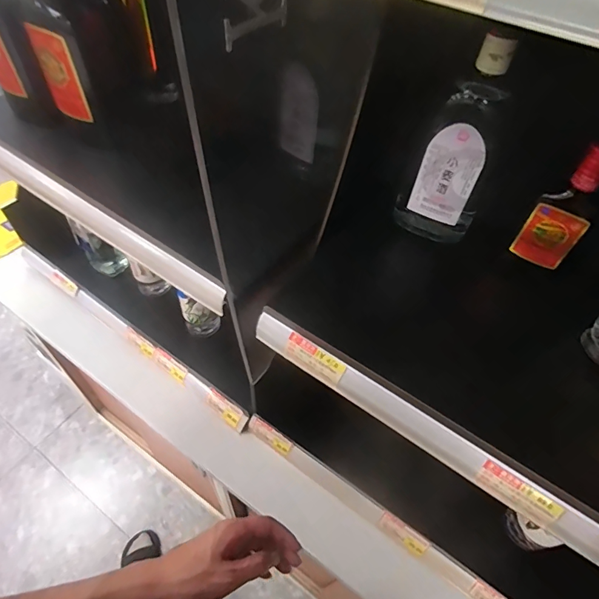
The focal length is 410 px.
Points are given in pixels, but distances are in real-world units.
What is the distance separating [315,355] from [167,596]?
253 millimetres

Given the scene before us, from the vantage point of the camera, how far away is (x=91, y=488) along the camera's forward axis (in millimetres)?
1241

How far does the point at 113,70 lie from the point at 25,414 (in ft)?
4.046

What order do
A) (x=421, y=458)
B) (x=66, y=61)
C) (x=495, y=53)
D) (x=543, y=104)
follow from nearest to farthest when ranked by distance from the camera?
(x=495, y=53), (x=543, y=104), (x=66, y=61), (x=421, y=458)

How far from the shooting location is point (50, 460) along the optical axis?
4.142 ft

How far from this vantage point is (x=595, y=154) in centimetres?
37.8

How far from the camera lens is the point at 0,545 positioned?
3.707 ft

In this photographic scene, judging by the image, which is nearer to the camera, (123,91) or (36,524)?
(123,91)

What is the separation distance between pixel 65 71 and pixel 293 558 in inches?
24.05

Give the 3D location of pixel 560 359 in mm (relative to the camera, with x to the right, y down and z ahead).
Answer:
(480, 111, 757)

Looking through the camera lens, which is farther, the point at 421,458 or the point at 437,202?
the point at 421,458

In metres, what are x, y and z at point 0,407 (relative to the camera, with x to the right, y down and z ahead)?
(-0.998, 0.362, 1.375)

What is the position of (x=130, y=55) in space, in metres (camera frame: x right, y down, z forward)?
(-0.252, -0.364, 0.614)

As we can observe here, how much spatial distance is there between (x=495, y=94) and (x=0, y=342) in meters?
1.736

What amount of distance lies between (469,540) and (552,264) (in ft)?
1.477

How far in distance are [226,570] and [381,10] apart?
0.531 meters

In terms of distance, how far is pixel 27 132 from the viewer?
653mm

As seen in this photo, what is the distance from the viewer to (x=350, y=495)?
60.5 centimetres

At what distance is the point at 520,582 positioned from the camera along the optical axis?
578 millimetres

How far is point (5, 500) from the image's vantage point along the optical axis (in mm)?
1241

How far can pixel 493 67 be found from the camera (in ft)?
1.222

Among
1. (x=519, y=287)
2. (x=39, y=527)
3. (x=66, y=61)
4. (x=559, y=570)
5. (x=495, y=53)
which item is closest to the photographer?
(x=495, y=53)

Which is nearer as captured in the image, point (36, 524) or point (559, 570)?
point (559, 570)
